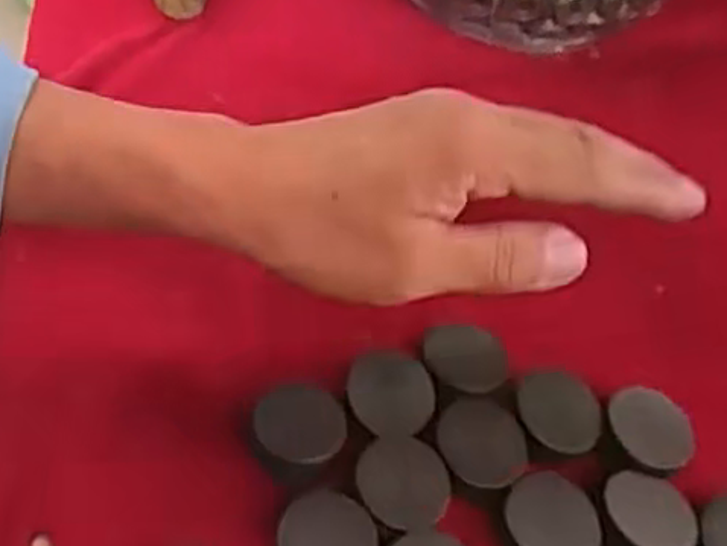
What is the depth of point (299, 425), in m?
0.360
